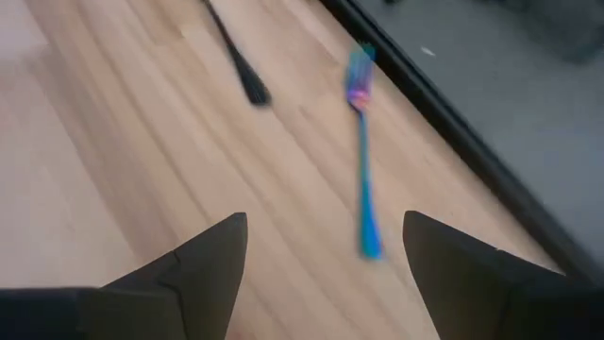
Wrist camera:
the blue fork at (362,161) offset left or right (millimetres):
right by 45
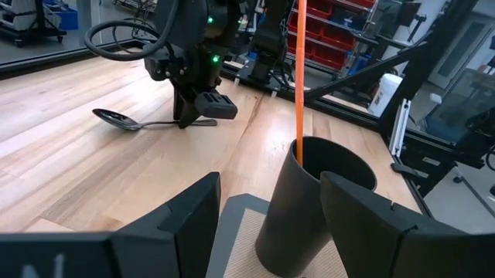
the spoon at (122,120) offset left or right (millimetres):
left by 215
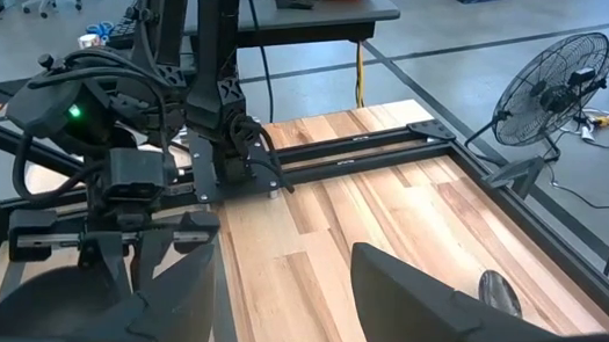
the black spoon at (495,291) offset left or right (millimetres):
right by 260
